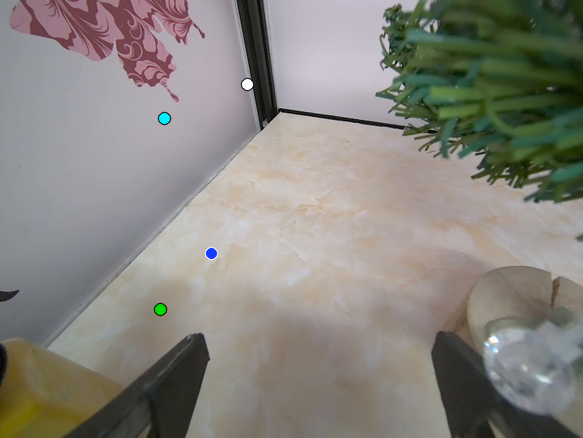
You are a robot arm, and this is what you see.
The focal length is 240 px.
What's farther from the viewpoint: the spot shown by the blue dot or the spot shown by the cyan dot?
spot shown by the cyan dot
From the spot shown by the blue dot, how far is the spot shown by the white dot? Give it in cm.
32.3
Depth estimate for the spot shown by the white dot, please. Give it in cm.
44.2
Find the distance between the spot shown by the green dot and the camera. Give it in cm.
21.2
